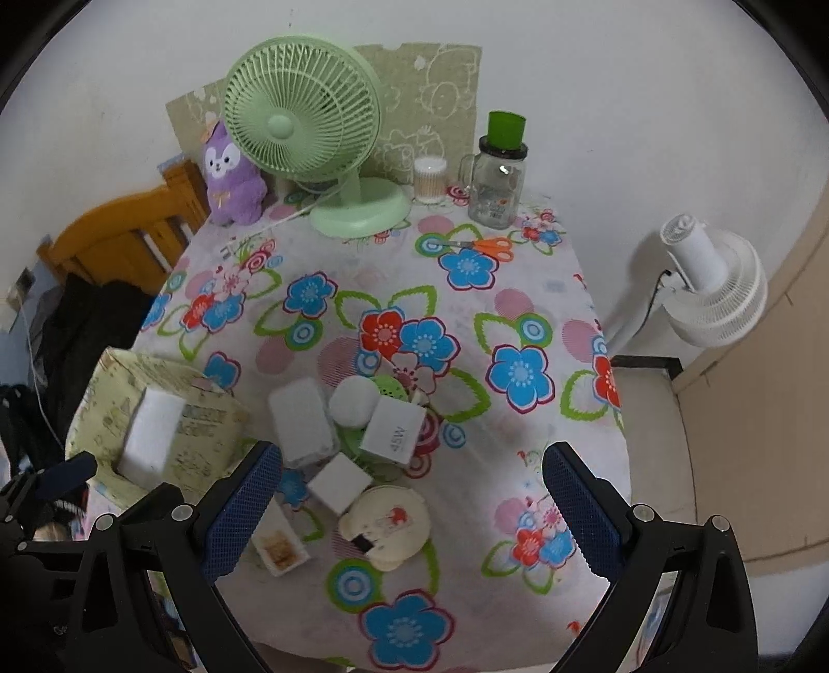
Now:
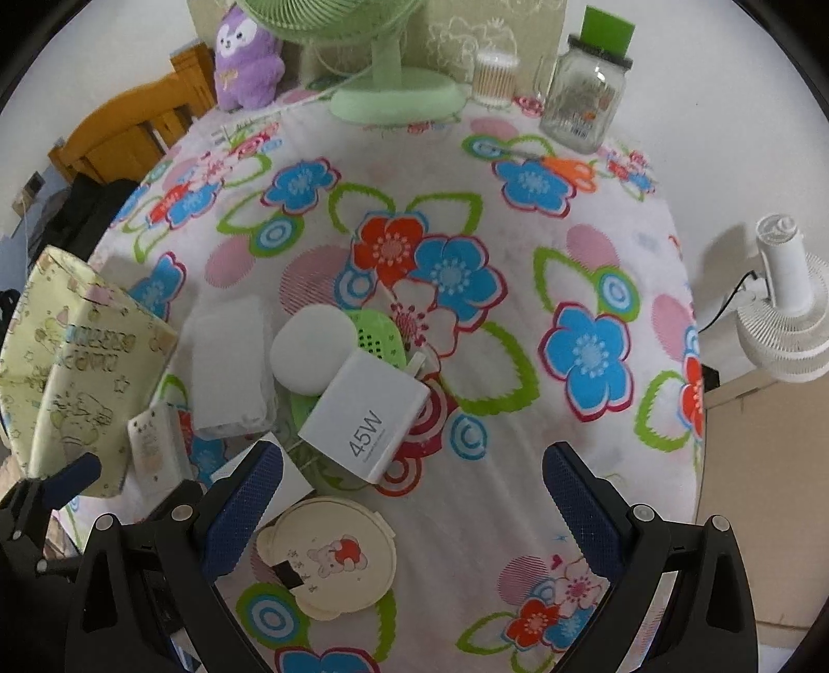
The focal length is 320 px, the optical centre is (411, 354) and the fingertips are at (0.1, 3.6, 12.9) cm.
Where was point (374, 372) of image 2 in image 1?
[396, 406]
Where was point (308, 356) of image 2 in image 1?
[353, 406]
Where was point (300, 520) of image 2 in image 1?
[366, 503]
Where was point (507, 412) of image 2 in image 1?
[474, 417]
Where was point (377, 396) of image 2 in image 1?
[400, 418]
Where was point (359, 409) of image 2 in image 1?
[391, 427]
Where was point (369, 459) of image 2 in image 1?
[403, 452]
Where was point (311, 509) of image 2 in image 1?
[372, 494]
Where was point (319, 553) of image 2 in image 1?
[381, 521]
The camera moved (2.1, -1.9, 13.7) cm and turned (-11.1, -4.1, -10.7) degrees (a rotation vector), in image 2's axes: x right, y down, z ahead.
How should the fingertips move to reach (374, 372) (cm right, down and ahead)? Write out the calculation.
Same point in image 1: (396, 406)
Lens distortion: small
With the camera's turn undone = (396, 406) rotated by (11.1, 4.1, 10.7) degrees = (415, 342)
Disparity in x = 415 - 374 = 41 px
Pixels from centre = 415 - 411 = 4 px
Depth = (focal length · move right - pixels from centre · move ahead) / disparity = (320 · 2.1 - 4 · 13.7) / 41 = (672 - 54.8) / 41 = 617.2 / 41 = 15.1 cm
Right of the camera = (x - centre x) · depth / focal length = (374 - 411) · 15.1 / 320 = -1.7 cm
Down from the camera = (y - centre y) · depth / focal length = (372 - 354) · 15.1 / 320 = 0.8 cm
Offset = (right, down, depth) - fingertips = (-1.7, 0.8, 15.1) - (0.1, 3.6, 12.9) = (-1.8, -2.8, 2.2) cm
Between the fingers? no
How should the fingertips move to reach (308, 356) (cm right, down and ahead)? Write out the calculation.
Same point in image 1: (353, 406)
Lens distortion: small
With the camera's turn undone = (353, 406) rotated by (11.1, 4.1, 10.7) degrees = (374, 334)
Disparity in x = 374 - 308 = 66 px
Pixels from centre = 374 - 411 = -37 px
Depth = (focal length · move right - pixels from centre · move ahead) / disparity = (320 · 2.1 - (-37) · 13.7) / 66 = (672 - (-506.9)) / 66 = 1178.9 / 66 = 17.9 cm
Right of the camera ≈ -6.0 cm
Down from the camera ≈ 0.1 cm
Offset = (right, down, depth) - fingertips = (-6.0, 0.1, 17.9) - (0.1, 3.6, 12.9) = (-6.1, -3.5, 5.0) cm
Between the fingers? no
